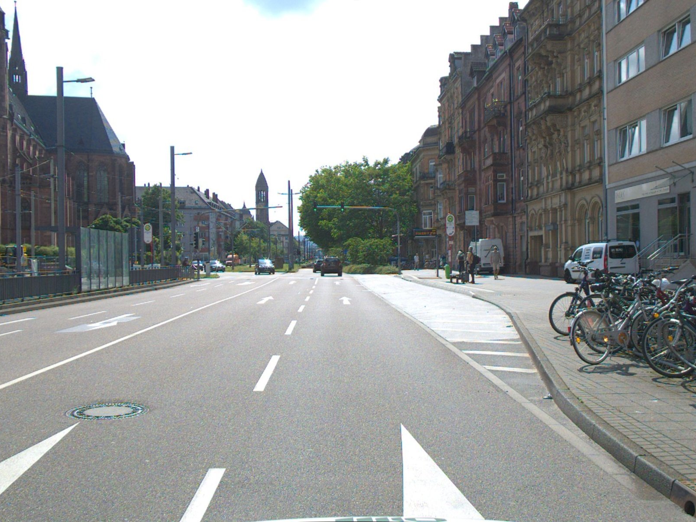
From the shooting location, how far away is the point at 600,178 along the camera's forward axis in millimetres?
35394

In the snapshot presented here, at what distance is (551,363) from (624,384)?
5.20 feet

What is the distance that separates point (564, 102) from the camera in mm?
39862

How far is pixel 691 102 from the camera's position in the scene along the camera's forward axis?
26.4m

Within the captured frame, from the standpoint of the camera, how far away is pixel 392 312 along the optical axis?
19571 millimetres

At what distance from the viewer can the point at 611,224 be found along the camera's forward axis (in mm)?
34415

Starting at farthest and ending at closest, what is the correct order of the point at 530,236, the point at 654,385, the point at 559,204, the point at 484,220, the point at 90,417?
the point at 484,220
the point at 530,236
the point at 559,204
the point at 654,385
the point at 90,417

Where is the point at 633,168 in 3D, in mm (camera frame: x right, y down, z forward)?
(12963, -4006, 31749)

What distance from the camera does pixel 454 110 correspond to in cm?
7338

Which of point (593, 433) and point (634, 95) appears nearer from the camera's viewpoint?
point (593, 433)

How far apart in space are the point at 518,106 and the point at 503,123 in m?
2.52

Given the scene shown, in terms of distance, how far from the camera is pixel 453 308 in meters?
20.1

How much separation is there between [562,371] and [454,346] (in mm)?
3660

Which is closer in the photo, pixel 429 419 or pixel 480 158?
pixel 429 419

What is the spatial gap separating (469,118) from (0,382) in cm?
6137

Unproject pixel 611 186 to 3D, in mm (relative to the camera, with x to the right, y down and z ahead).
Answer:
(12924, -3461, 34347)

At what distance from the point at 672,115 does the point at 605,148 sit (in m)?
5.41

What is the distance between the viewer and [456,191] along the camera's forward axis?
73398 millimetres

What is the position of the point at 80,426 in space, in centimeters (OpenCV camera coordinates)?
(-242, 143, 638)

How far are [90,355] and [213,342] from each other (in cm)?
234

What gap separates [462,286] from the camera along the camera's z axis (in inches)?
1208

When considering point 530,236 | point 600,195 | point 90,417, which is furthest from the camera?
point 530,236

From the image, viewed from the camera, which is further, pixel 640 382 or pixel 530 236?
pixel 530 236
